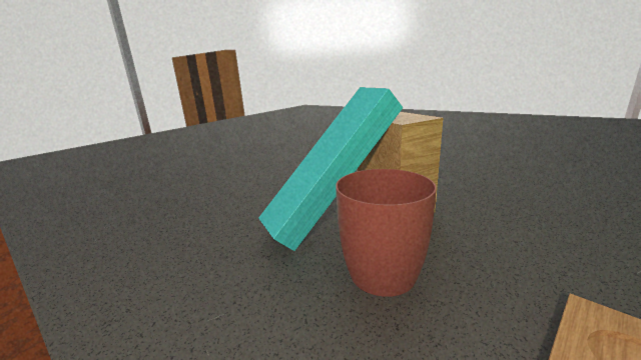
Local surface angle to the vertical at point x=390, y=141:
0°
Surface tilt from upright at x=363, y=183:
1°
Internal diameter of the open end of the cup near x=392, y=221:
0.070 metres
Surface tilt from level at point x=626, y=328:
1°
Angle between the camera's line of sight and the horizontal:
21°
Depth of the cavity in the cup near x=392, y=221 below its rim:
0.077 metres
